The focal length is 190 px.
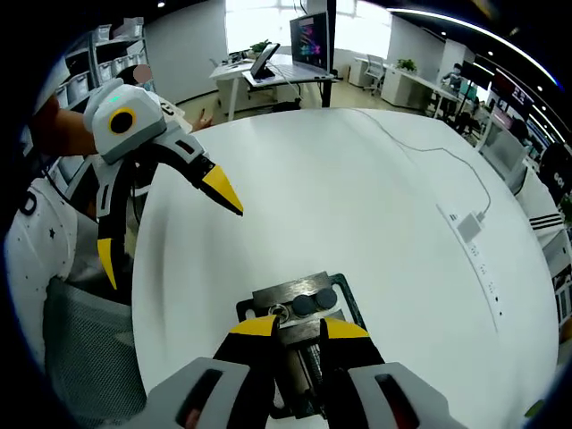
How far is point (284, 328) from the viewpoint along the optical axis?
0.156 meters

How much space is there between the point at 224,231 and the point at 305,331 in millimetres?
182

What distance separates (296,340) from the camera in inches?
5.94

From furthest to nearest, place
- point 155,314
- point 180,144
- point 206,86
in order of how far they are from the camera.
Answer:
point 206,86
point 155,314
point 180,144

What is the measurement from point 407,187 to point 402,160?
98mm

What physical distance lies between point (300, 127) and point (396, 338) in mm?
487

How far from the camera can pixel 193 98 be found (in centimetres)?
293.3

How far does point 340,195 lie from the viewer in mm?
309

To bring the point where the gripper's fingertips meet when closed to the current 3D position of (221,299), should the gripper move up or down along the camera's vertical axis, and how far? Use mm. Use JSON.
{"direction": "down", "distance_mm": 30}

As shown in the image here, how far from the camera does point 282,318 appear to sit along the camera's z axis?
15.9 centimetres

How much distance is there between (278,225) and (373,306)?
0.561 ft

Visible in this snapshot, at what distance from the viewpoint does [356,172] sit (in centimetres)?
34.4

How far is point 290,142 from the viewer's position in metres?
0.400

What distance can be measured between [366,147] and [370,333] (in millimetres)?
389

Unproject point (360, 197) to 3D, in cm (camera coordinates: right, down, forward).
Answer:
(11.2, -4.8, 30.6)

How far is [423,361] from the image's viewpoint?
15.6cm

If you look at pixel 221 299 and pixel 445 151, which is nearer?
pixel 221 299

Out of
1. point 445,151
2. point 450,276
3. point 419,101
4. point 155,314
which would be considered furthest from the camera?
point 419,101

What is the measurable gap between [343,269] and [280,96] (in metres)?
2.560

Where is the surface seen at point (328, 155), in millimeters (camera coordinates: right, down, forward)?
(71, -146, 371)

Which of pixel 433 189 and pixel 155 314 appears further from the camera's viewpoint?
pixel 433 189

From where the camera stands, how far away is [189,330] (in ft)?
0.610

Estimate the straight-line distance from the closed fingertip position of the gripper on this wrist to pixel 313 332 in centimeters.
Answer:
4.8

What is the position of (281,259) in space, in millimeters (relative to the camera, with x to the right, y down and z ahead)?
(-17, 44, 245)

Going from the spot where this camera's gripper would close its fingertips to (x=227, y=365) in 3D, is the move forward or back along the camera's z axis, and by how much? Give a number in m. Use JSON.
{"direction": "back", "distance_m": 0.068}

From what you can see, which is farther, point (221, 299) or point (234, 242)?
point (234, 242)

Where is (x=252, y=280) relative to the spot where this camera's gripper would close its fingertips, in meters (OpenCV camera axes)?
(-0.057, 0.006, 0.103)
